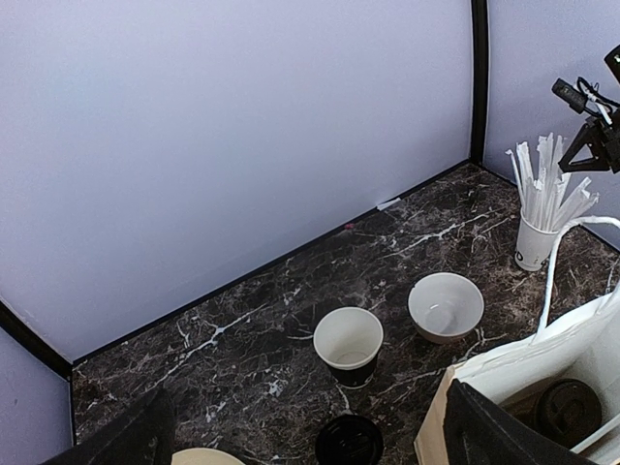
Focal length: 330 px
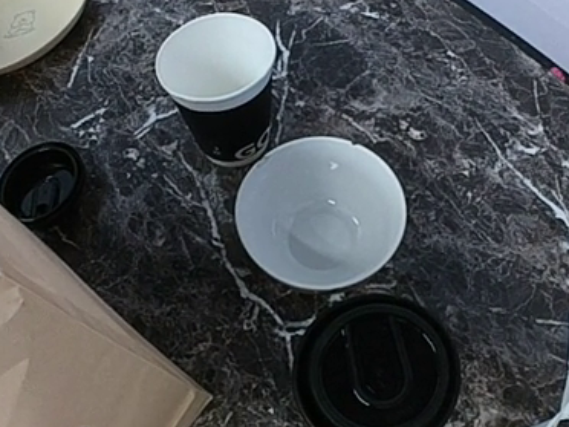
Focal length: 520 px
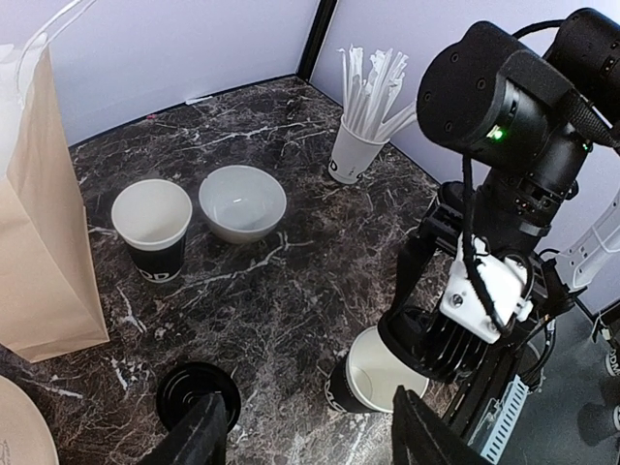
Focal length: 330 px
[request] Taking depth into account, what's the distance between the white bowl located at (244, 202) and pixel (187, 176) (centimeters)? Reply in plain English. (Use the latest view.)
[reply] The segment joining the white bowl located at (244, 202) and pixel (187, 176) has a length of 11.5 centimeters.
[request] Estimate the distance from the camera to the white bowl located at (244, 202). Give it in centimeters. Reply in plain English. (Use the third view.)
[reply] The camera is separated from the white bowl located at (244, 202) by 47.7 centimeters.
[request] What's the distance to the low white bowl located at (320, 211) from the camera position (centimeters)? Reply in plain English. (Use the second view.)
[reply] The low white bowl located at (320, 211) sits 40.7 centimeters from the camera.
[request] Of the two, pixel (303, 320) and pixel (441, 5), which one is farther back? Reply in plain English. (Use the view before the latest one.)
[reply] Of pixel (303, 320) and pixel (441, 5), the one sitting further away is pixel (441, 5).
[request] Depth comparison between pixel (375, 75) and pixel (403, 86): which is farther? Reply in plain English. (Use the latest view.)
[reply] Measured from the camera, the farther of pixel (375, 75) and pixel (403, 86) is pixel (403, 86).
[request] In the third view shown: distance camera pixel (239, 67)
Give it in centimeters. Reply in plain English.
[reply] In camera coordinates, pixel (239, 67) has a depth of 68.8 centimeters.
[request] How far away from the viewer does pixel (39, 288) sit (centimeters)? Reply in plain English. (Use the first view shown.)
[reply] Pixel (39, 288) lies at roughly 48.2 centimeters from the camera.
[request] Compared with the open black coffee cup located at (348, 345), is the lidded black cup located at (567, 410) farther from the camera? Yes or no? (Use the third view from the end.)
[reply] No
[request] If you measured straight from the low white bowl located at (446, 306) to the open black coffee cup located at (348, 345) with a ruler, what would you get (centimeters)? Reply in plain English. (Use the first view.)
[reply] Measured point to point, the low white bowl located at (446, 306) and the open black coffee cup located at (348, 345) are 18.4 centimeters apart.
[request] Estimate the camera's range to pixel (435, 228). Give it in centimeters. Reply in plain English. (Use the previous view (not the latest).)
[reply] The range from the camera to pixel (435, 228) is 41.3 centimeters.
